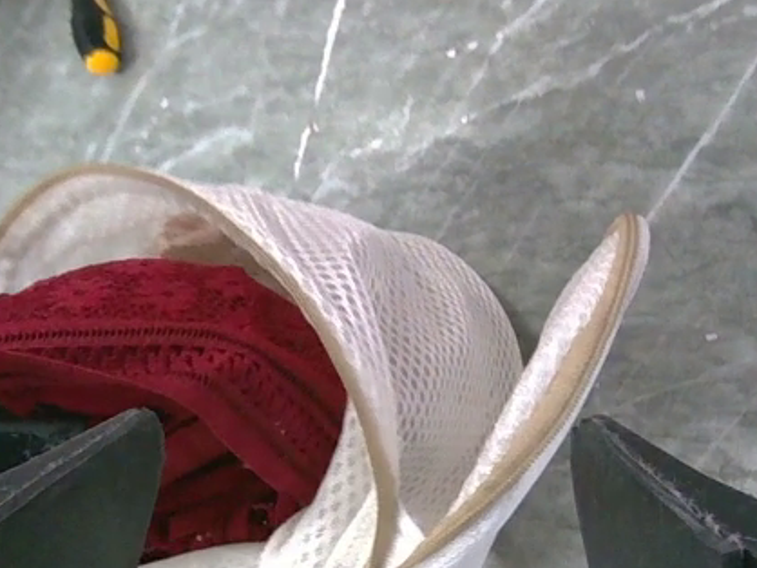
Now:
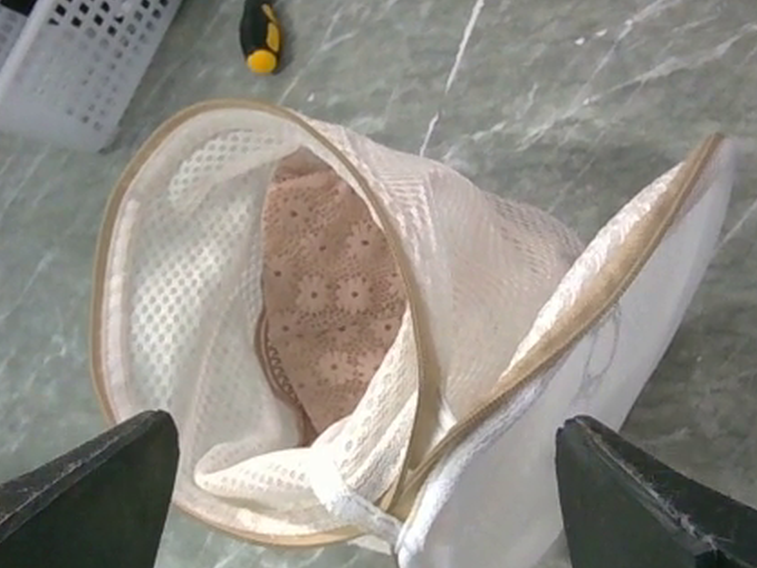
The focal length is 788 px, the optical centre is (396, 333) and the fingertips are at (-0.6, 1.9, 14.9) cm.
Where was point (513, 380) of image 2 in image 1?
[480, 502]
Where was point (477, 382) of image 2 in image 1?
[424, 476]
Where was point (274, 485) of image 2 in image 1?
out of view
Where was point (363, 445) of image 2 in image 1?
[319, 555]
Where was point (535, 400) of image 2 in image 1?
[499, 520]
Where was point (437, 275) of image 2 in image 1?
[375, 366]
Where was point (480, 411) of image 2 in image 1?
[452, 530]
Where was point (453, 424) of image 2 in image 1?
[418, 535]
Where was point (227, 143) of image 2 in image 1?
[111, 204]
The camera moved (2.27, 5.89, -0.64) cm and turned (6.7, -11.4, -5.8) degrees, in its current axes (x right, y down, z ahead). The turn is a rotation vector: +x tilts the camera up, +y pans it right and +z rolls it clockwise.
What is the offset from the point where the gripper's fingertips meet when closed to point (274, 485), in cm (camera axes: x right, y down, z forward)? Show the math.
Match in image 1: out of view, so can't triangulate
Estimated depth ≈ 23.7 cm
Right of the camera = (x - centre x) × depth / focal length = (274 - 396) × 23.7 / 788 = -3.7 cm
Down from the camera = (y - centre y) × depth / focal length = (485 - 333) × 23.7 / 788 = 4.6 cm
Offset = (right, down, depth) - fingertips = (-3.7, 4.6, 23.7) - (-0.6, 1.9, 14.9) = (-3.1, 2.7, 8.8) cm
Between the fingers? no
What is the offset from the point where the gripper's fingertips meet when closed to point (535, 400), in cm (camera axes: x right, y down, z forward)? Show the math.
Match in image 1: (499, 520)
Lens distortion: small
With the camera's turn undone = (499, 520) rotated by (-6.7, 11.4, 5.8) degrees = (646, 651)
Disparity in y = 651 - 400 = 251 px
Pixels from centre = 651 - 333 = 318 px
Depth = (focal length × move down - pixels from centre × move ahead) / disparity = (788 × 5.89 - 318 × (-0.64)) / 251 = (4641.32 - (-203.52)) / 251 = 4844.84 / 251 = 19.3 cm
Right of the camera = (x - centre x) × depth / focal length = (535 - 396) × 19.3 / 788 = 3.4 cm
Down from the camera = (y - centre y) × depth / focal length = (400 - 333) × 19.3 / 788 = 1.6 cm
Offset = (right, down, depth) - fingertips = (3.4, 1.6, 19.3) - (-0.6, 1.9, 14.9) = (4.0, -0.3, 4.4) cm
Between the fingers? no
